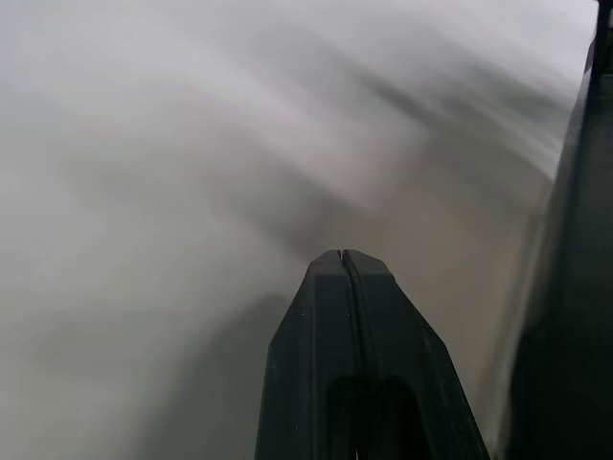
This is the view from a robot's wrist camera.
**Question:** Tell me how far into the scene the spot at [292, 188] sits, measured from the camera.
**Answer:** Approx. 13.4cm.

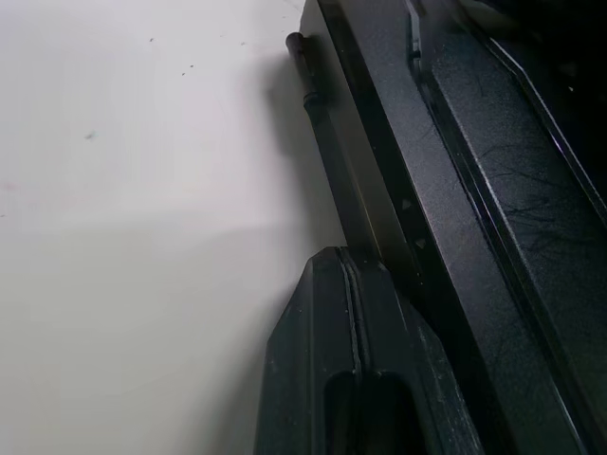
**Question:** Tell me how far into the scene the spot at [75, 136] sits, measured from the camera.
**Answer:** Approx. 10.5cm.

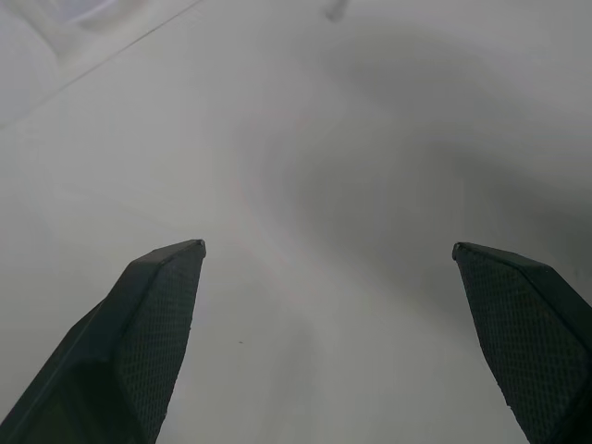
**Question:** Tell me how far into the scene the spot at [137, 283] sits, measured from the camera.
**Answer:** Approx. 6.8cm.

